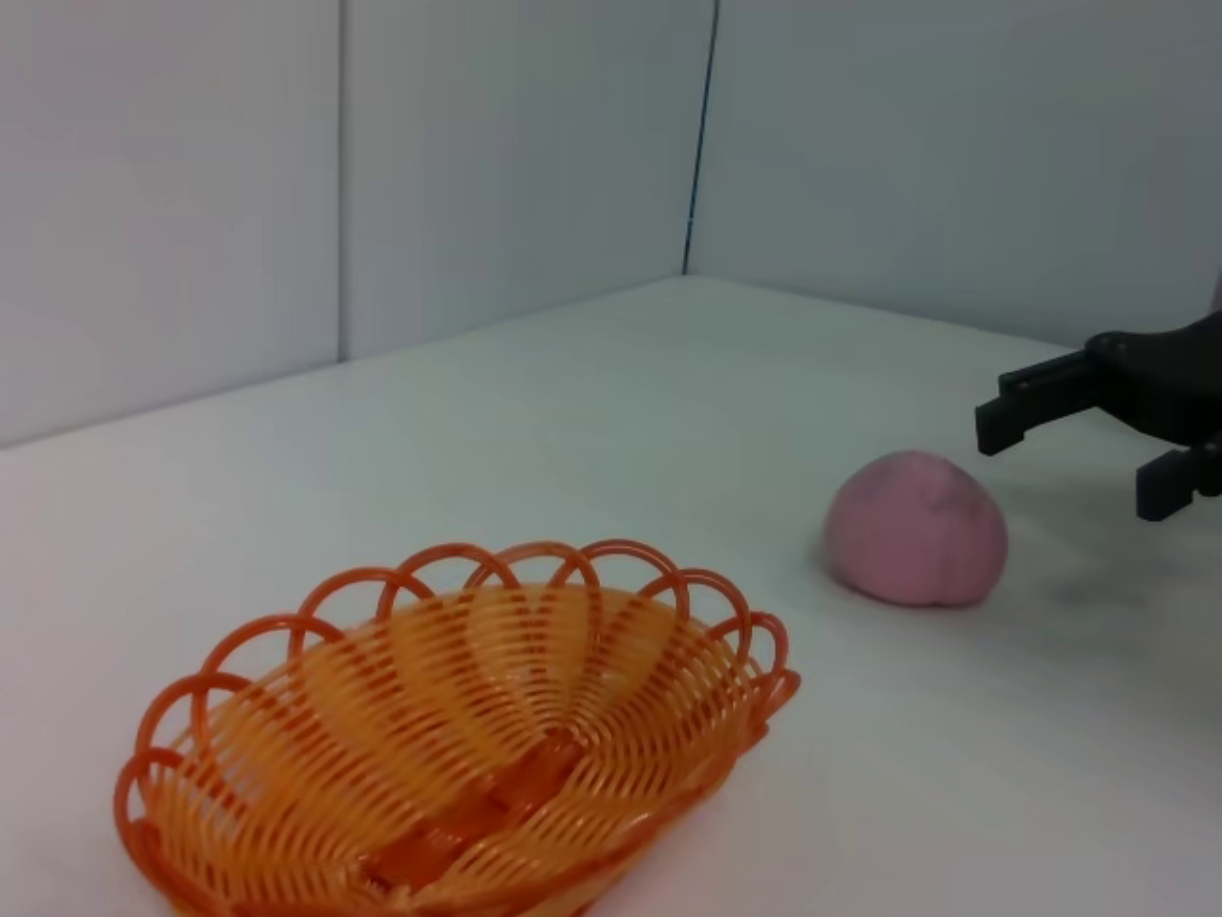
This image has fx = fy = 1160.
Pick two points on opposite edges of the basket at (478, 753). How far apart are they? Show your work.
Actual size ≈ 13.7 cm
Opposite edges: (140, 728), (766, 728)
Apparent size = 766 − 140 = 626 px
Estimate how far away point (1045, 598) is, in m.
0.431
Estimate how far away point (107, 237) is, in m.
0.498
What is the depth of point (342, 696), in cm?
29.5
